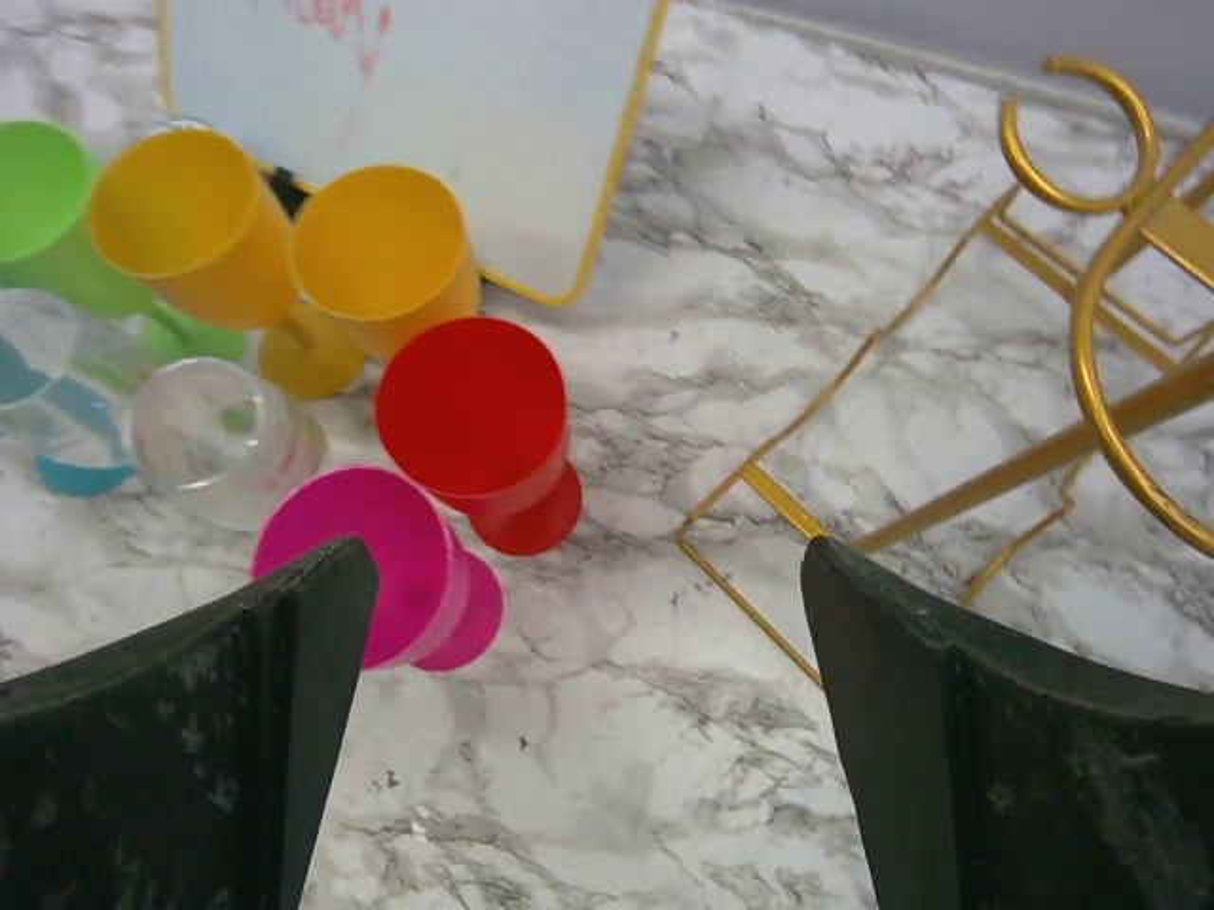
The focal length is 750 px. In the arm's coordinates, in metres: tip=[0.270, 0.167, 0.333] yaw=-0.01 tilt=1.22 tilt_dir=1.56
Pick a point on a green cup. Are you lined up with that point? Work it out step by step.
Green cup: at (48, 171)
Where the gripper would land if lowered straight down: (613, 675)
Gap right in the image ≈ -0.293 m
Gap up in the image ≈ 0.250 m
Image right, in the arm's axes = (cos(yaw), sin(yaw)) = (cos(-0.01), sin(-0.01)) = (1.000, -0.010)
Image up, in the arm's axes = (-sin(yaw), cos(yaw)) = (0.010, 1.000)
Move = gap right · image right + gap up · image up = -0.293 · (1.000, -0.010) + 0.250 · (0.010, 1.000) = (-0.290, 0.253) m
Target = tip + move = (0.270, 0.167) + (-0.290, 0.253) = (-0.020, 0.420) m
Length of the move = √((-0.290)² + 0.253²) = 0.385 m
Lined up (within 0.02 m)? 0.385 ≥ 0.02, so no
